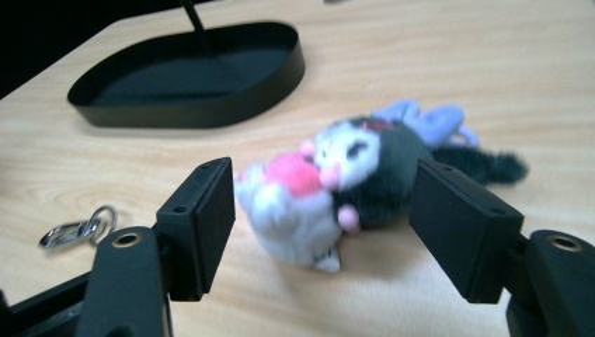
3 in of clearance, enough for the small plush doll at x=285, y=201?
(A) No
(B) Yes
B
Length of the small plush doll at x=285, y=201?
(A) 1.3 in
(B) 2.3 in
B
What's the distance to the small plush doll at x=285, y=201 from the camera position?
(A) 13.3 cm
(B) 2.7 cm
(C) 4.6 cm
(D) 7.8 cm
A
